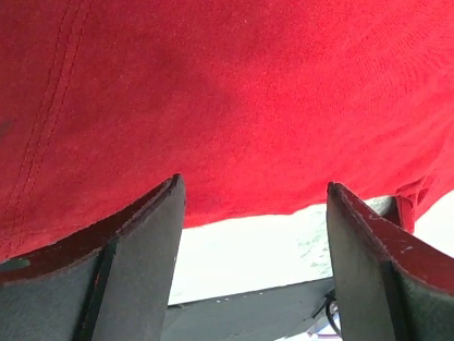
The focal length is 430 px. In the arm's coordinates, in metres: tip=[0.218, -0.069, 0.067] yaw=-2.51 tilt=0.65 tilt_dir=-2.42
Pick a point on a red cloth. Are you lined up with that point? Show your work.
Red cloth: pixel (267, 37)
Where the gripper would land if lowered vertically: (176, 99)
Gap right in the image ≈ 0.047 m
Gap up in the image ≈ 0.013 m
Image right, in the arm's axes = (cos(yaw), sin(yaw)) = (cos(-2.51), sin(-2.51)) = (-0.807, -0.590)
Image up, in the arm's axes = (-sin(yaw), cos(yaw)) = (0.590, -0.807)
Move = gap right × image right + gap up × image up = 0.047 × (-0.807, -0.590) + 0.013 × (0.590, -0.807) = (-0.030, -0.038) m
Goal = tip + move = (0.218, -0.069) + (-0.030, -0.038) = (0.188, -0.107) m
Length of the move = √((-0.030)² + (-0.038)²) = 0.048 m
Lined up (within 0.02 m)? 0.048 ≥ 0.02, so no
